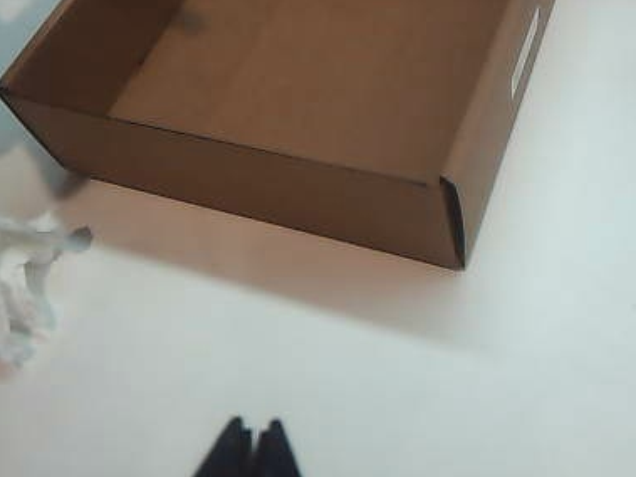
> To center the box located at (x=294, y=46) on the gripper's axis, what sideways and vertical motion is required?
0.015 m to the left, 0.074 m down
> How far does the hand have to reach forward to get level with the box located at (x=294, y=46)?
0.296 m
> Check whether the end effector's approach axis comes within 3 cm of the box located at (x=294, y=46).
no
